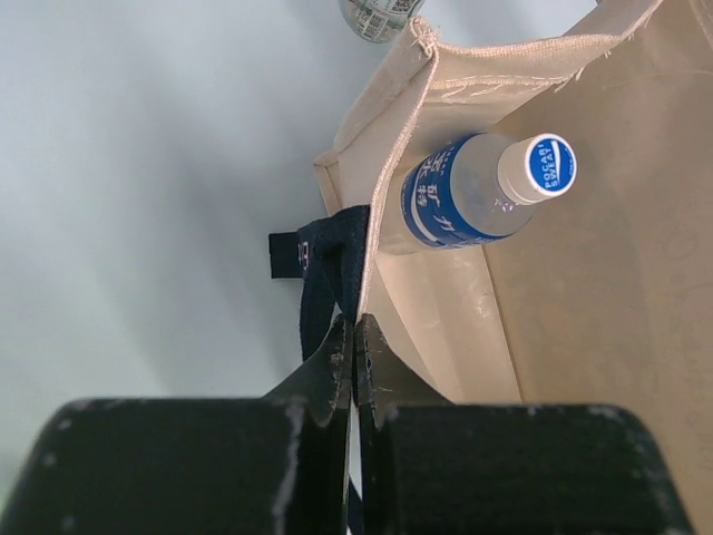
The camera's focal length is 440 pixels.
What is the range offset of pixel (466, 32) behind pixel (74, 390)? A rough figure will do. Don't use digits.
=> Twelve centimetres
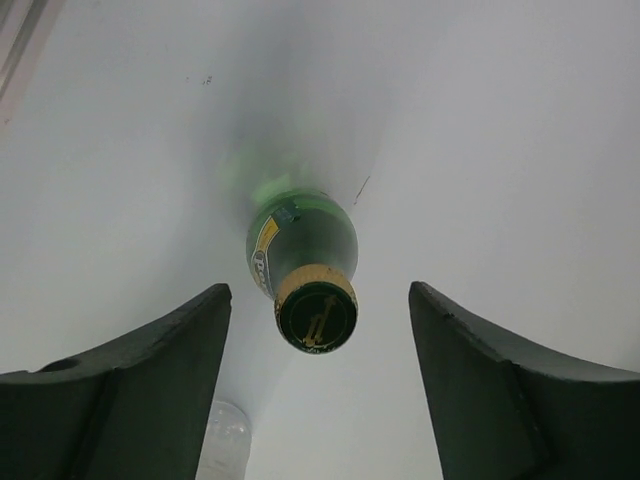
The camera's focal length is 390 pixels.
What is the range offset of pixel (302, 462) behind pixel (98, 185)? A rough figure will do. Don't use digits.
=> Seven centimetres
